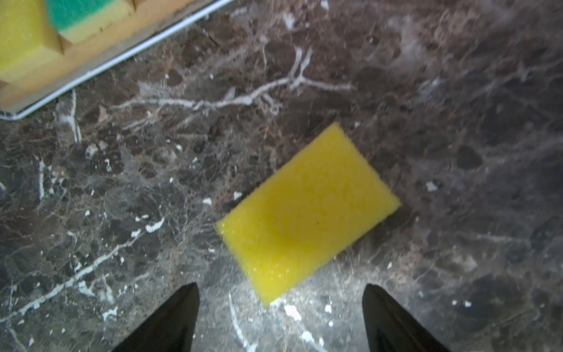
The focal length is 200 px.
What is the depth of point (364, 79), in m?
0.154
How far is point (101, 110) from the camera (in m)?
0.200
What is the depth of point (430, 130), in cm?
14.4
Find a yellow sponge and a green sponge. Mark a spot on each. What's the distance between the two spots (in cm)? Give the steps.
Yellow sponge: at (325, 198), depth ≈ 13.5 cm
Green sponge: at (79, 18), depth ≈ 16.9 cm
Difference across the image ≈ 24.6 cm
Depth difference = 16.9 - 13.5 = 3.4 cm
Total distance = √(difference across the image² + depth difference²) = √(24.6² + 3.4²) = 24.8 cm
